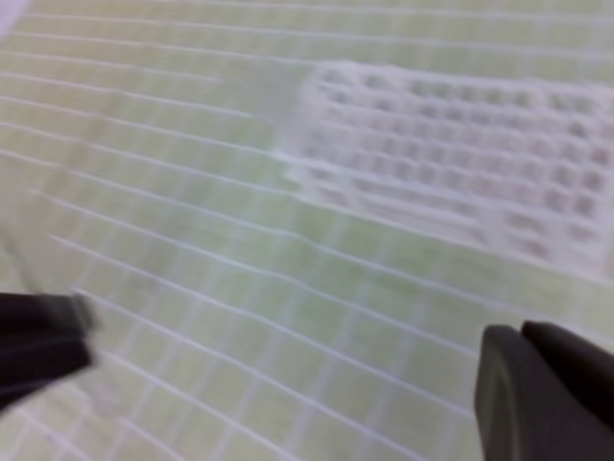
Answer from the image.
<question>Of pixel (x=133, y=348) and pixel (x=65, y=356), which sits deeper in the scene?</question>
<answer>pixel (x=133, y=348)</answer>
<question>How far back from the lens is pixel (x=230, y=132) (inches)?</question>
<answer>approximately 23.1 inches</answer>
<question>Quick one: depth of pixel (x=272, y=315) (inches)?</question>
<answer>approximately 18.2 inches</answer>
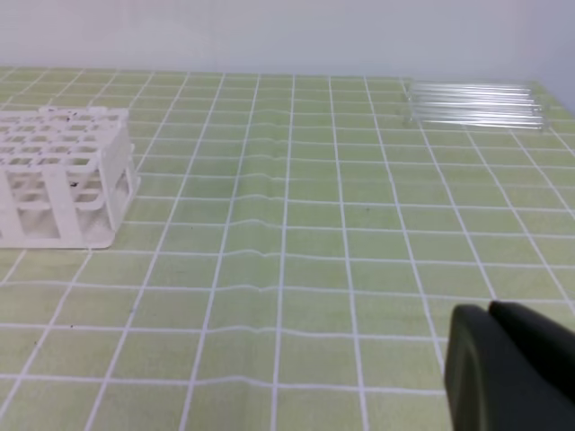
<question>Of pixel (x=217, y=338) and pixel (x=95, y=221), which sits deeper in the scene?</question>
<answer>pixel (x=95, y=221)</answer>
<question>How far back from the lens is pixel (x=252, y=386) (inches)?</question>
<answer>approximately 11.5 inches</answer>
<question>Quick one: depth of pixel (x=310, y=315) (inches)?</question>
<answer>approximately 13.3 inches</answer>
